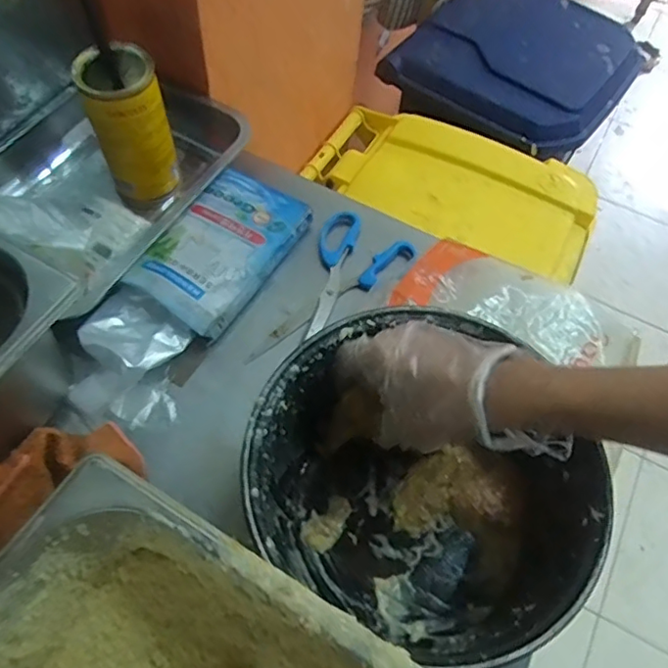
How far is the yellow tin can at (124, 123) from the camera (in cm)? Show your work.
Endpoints: (92, 46), (152, 204)
Real size ≈ 17.0 cm
Size in pixels = √((152 − 92)² + (204 − 46)²) = 169 px
Focal length ≈ 590 px
Distance = focal length × real size / size in pixels = 590 × 17.0 / 169 = 59.3 cm
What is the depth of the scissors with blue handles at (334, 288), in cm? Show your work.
Endpoints: (246, 362), (406, 240)
Real size ≈ 20.1 cm
Size in pixels = √((406 − 246)² + (362 − 240)²) = 201 px
Distance = focal length × real size / size in pixels = 590 × 20.1 / 201 = 59.0 cm
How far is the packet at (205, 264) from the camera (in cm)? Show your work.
Endpoints: (272, 188), (170, 313)
Real size ≈ 16.0 cm
Size in pixels = √((272 − 170)² + (313 − 188)²) = 161 px
Distance = focal length × real size / size in pixels = 590 × 16.0 / 161 = 58.6 cm
